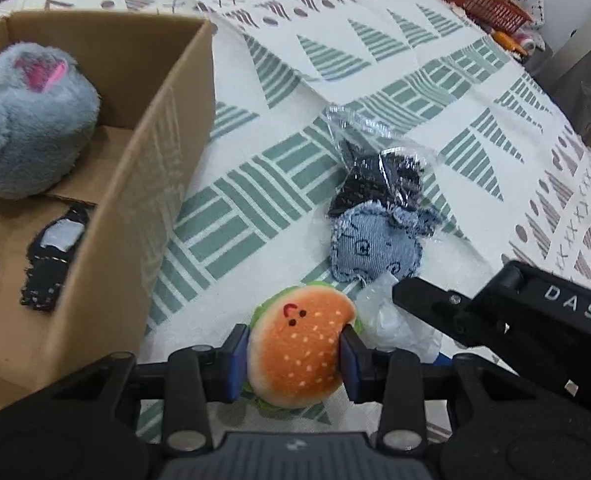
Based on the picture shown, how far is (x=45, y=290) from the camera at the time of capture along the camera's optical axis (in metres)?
0.15

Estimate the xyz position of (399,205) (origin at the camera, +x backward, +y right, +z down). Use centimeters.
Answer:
(-21.2, 6.1, -2.1)

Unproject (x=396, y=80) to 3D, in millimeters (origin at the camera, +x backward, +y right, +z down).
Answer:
(-328, 98, -156)

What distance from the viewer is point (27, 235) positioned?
17.6 cm

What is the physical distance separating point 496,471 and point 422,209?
0.584ft

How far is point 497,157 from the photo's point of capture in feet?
1.01

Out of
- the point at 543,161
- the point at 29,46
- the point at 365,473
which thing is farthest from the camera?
the point at 543,161

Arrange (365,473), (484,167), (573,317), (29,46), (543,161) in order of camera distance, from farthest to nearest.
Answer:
(543,161) → (484,167) → (29,46) → (573,317) → (365,473)

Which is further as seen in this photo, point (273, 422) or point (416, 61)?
point (416, 61)

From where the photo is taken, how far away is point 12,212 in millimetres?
179

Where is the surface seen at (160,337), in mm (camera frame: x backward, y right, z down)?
(-173, -68, 49)

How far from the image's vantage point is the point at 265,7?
13.42 inches

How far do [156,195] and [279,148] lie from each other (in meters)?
0.12

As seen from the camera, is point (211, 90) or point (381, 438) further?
point (211, 90)

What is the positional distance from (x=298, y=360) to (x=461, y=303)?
68 millimetres

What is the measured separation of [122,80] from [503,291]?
0.23 metres

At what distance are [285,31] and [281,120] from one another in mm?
134

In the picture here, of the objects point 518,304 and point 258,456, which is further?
point 518,304

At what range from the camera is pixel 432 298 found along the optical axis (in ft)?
0.48

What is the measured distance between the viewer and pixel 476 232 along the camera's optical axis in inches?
10.23

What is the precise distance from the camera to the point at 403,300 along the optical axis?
0.527 ft

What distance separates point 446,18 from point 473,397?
1.778 feet

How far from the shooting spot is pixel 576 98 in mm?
651
